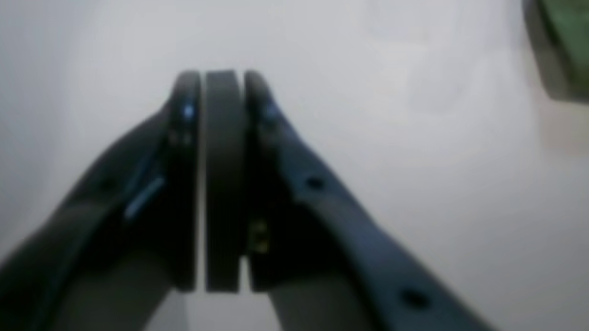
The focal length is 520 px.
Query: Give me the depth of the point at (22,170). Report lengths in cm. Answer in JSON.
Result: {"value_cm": 19.6}
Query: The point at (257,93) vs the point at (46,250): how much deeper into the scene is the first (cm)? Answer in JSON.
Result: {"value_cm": 4.2}
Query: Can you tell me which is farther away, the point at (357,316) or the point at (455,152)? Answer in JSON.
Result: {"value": "point at (455,152)"}
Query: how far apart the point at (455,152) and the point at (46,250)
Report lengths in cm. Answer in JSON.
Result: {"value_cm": 15.8}
